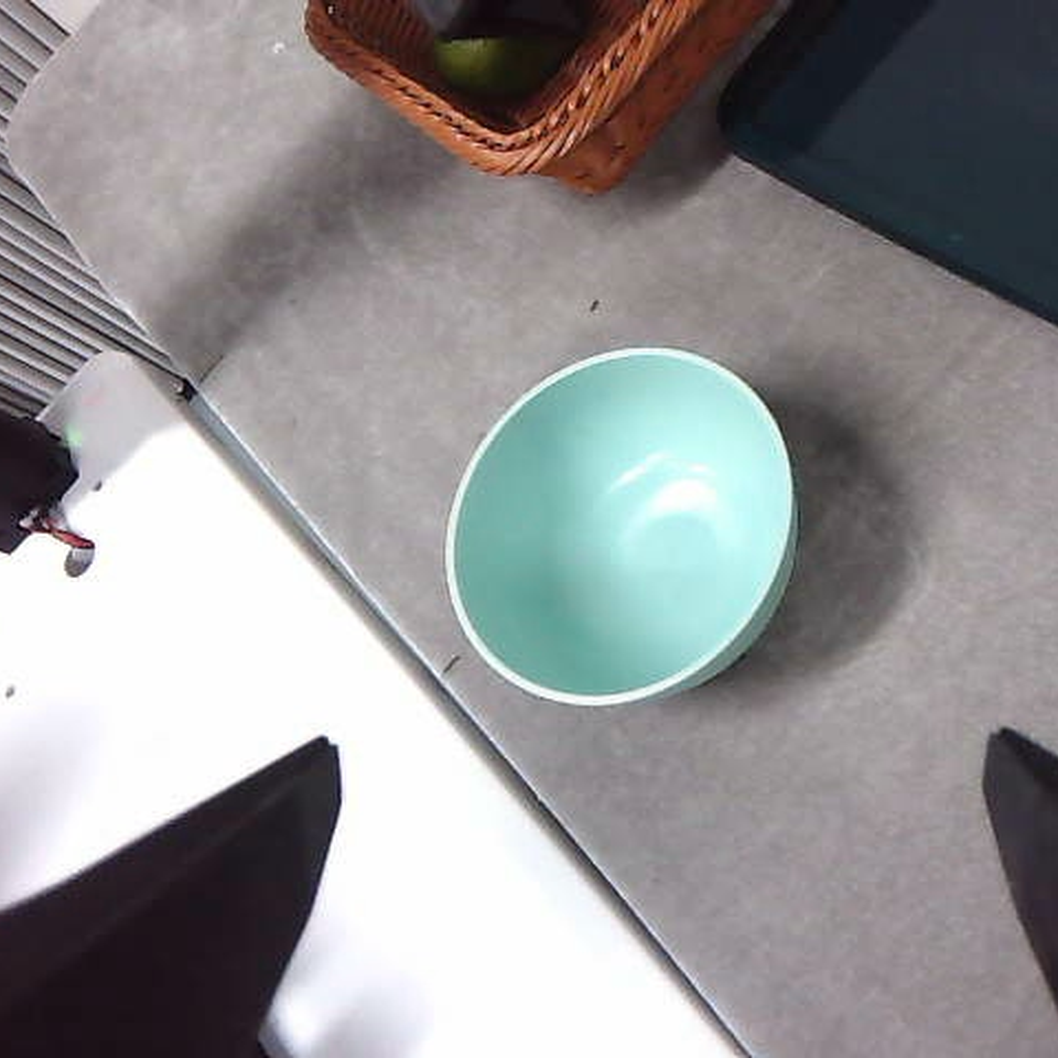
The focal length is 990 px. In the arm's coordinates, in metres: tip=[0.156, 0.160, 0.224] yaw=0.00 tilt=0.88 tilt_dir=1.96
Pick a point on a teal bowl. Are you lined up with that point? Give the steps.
Teal bowl: at (627, 532)
Spot straight below the gripper: (945, 888)
Offset right in the image: about -0.100 m
Offset up in the image: about 0.125 m
Image right, in the arm's axes = (cos(yaw), sin(yaw)) = (cos(0.00), sin(0.00)) = (1.000, 0.000)
Image up, in the arm's axes = (-sin(yaw), cos(yaw)) = (0.000, 1.000)
Move = offset right * image right + offset up * image up = -0.100 * (1.000, 0.000) + 0.125 * (0.000, 1.000) = (-0.100, 0.125) m
Goal = tip + move = (0.156, 0.160) + (-0.100, 0.125) = (0.056, 0.285) m
Length of the move = sqrt((-0.100)^2 + 0.125^2) = 0.160 m
Lined up (within 0.02 m)? 0.160 >= 0.02, so no
